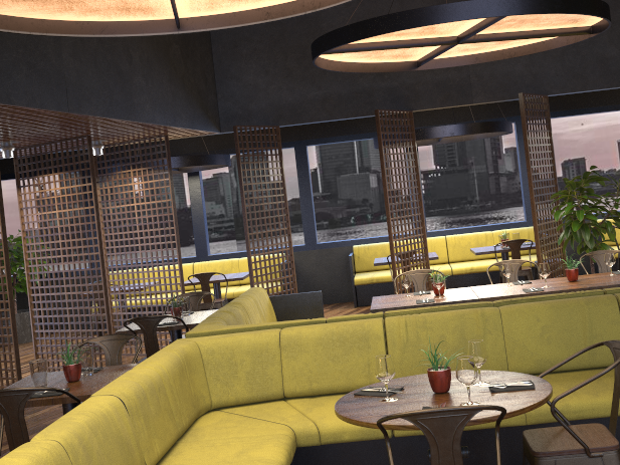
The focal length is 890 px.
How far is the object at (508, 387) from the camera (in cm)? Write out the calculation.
Edges: (488, 388), (534, 384)
Real size: about 21.5 cm
Size in the image = sqrt((534 - 488)^2 + (388 - 384)^2) = 46 px
Depth = focal length * real size / size in the image = 890 * 21.5 / 46 = 416.0 cm
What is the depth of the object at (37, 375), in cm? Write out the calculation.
Edges: (38, 358), (38, 387)
Real size: about 17.5 cm
Size in the image = 387 - 358 = 29 px
Depth = focal length * real size / size in the image = 890 * 17.5 / 29 = 537.1 cm
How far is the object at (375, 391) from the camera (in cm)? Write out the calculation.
Edges: (353, 392), (402, 391)
Real size: about 23.7 cm
Size in the image = sqrt((402 - 353)^2 + (392 - 391)^2) = 49 px
Depth = focal length * real size / size in the image = 890 * 23.7 / 49 = 430.5 cm
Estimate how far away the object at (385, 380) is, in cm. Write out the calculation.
Edges: (383, 355), (387, 402)
Real size: about 21.7 cm
Size in the image = sqrt((387 - 383)^2 + (402 - 355)^2) = 47 px
Depth = focal length * real size / size in the image = 890 * 21.7 / 47 = 410.9 cm
